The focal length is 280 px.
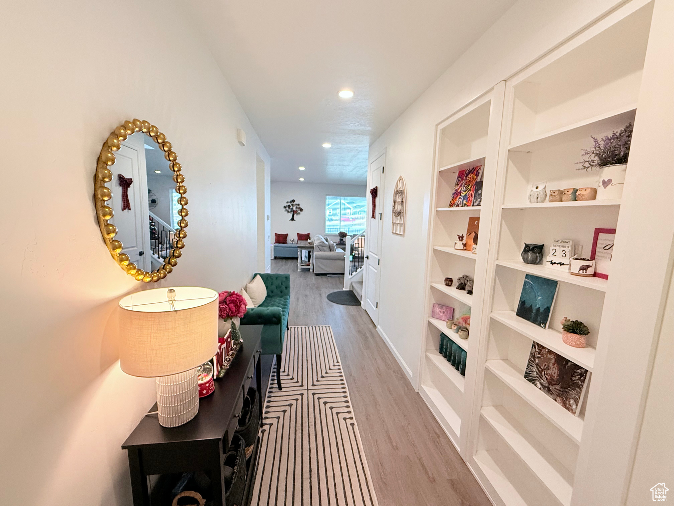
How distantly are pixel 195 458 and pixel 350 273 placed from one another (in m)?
4.91

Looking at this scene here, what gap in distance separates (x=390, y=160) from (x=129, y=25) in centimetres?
267

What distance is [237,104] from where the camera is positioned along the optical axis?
2.60m

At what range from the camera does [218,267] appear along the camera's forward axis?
212 centimetres

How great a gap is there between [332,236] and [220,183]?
308 inches

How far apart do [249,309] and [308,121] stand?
2.11 metres

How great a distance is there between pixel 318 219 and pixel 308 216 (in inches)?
13.3

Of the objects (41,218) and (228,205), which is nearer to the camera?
(41,218)

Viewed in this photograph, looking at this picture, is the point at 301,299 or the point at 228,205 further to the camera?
the point at 301,299

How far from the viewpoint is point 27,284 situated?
0.66m

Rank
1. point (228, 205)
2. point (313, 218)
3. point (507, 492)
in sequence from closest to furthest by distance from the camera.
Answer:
point (507, 492)
point (228, 205)
point (313, 218)

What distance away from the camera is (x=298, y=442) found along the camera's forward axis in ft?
6.18

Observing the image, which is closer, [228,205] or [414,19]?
[414,19]

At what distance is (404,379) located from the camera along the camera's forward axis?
265 cm

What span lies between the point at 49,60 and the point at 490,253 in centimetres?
184

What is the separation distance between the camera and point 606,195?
1093 mm

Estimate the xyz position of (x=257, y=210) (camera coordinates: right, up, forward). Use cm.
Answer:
(-116, 62, 411)

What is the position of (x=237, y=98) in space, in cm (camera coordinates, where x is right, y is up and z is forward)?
(-90, 139, 255)

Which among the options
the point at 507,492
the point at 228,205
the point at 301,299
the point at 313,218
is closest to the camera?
the point at 507,492

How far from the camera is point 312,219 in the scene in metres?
9.82

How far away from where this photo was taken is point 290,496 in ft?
5.02

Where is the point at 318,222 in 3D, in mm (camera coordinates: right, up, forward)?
(-662, 1065, 9875)

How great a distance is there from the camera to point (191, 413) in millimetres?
1090
